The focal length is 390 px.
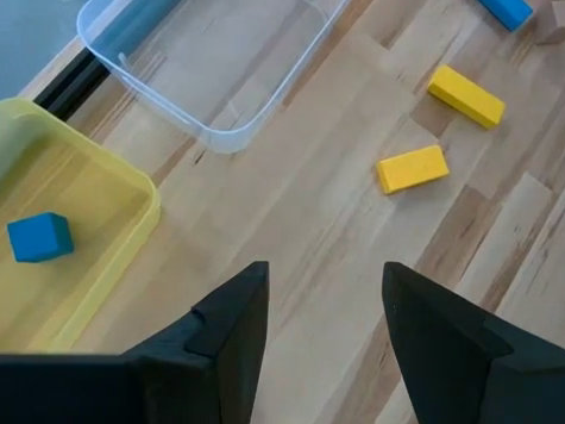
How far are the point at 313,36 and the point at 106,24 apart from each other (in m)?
0.178

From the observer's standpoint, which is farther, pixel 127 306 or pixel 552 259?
pixel 552 259

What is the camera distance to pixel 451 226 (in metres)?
0.350

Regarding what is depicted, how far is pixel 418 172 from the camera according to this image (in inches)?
13.37

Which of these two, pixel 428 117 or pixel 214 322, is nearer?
pixel 214 322

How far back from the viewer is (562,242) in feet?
1.179

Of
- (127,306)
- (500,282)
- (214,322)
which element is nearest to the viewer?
(214,322)

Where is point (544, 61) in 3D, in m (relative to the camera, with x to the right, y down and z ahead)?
(0.272, -0.157, 0.388)

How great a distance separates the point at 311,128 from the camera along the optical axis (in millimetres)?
350

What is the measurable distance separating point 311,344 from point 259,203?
0.418 feet

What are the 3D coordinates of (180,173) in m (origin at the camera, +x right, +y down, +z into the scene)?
(-0.087, -0.033, 0.333)

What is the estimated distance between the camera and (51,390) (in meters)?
0.035

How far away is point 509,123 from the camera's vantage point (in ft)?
1.222

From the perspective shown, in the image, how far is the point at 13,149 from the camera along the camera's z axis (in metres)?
0.298

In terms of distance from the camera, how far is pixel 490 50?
38.2 cm

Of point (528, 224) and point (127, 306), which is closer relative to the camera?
point (127, 306)

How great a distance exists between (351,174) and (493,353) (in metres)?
0.295

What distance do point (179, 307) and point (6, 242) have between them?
14.4cm

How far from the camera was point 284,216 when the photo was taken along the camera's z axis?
33.6 cm

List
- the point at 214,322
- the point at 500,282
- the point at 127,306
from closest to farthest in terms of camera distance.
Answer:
1. the point at 214,322
2. the point at 127,306
3. the point at 500,282

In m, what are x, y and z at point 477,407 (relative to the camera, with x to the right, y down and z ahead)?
(0.033, 0.033, 0.063)

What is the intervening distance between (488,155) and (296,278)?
8.68 inches

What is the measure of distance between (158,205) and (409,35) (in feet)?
0.947
